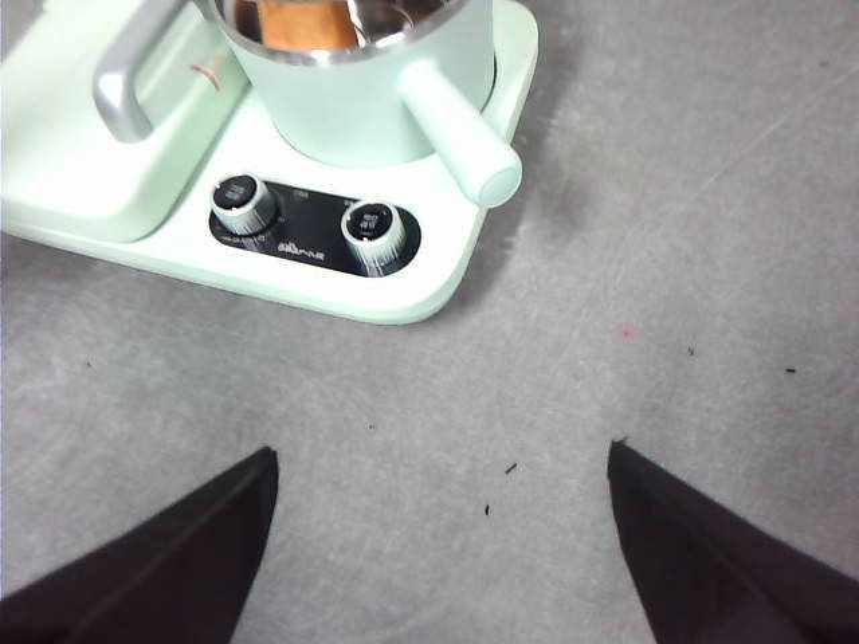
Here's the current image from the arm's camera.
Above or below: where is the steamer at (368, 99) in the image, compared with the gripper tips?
above
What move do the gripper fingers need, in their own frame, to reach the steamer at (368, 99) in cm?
3.9 cm left / 6.5 cm up / 23.8 cm forward
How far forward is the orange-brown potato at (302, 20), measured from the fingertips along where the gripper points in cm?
25.9 cm
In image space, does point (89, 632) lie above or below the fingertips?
below
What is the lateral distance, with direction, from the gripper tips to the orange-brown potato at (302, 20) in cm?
7.4 cm left
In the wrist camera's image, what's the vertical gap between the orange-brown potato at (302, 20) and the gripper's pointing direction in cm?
10.4 cm up
